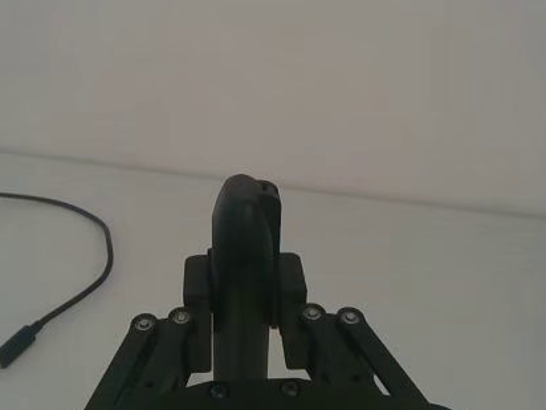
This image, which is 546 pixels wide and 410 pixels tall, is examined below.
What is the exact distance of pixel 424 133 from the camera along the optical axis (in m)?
0.531

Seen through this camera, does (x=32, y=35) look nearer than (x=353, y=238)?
No

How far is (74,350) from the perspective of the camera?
346 millimetres

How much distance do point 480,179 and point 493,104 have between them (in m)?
0.081

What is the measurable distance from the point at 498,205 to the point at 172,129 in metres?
0.352

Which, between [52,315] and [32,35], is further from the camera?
[32,35]

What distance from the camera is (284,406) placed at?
113mm

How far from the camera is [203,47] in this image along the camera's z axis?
51.7 centimetres

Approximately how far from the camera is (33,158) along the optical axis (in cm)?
57.6

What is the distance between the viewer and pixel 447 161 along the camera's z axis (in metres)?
0.543

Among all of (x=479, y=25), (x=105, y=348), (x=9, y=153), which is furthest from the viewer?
(x=9, y=153)

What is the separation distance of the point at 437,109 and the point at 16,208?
1.375 feet

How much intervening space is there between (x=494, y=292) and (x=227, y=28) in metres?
0.336

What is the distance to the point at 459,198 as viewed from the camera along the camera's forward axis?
55.8 centimetres

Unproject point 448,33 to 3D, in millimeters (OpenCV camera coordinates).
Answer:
(159, -156, 480)

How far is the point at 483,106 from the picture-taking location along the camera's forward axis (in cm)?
51.1

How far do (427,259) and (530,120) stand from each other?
0.571 ft

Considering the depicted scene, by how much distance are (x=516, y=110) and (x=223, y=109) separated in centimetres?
28.5

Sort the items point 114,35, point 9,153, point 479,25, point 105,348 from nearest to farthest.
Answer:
1. point 105,348
2. point 479,25
3. point 114,35
4. point 9,153

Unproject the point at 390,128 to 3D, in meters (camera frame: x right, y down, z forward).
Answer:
(0.117, -0.078, 0.534)

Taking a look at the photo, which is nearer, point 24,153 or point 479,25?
point 479,25

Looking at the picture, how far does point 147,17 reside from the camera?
1.673ft

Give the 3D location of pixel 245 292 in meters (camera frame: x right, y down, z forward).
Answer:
(-0.009, 0.027, 0.161)
